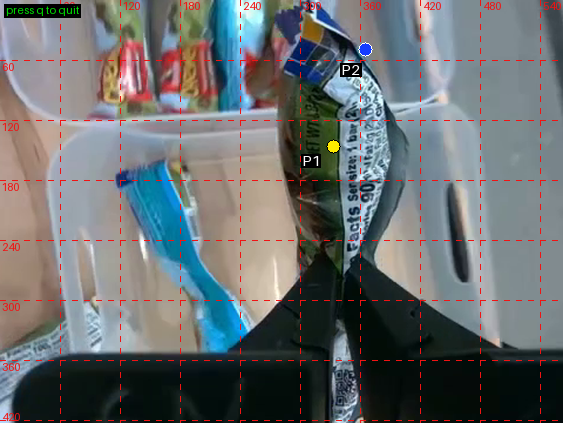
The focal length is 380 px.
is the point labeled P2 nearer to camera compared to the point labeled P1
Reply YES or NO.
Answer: NO
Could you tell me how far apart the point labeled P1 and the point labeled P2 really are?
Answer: about 7.9 inches
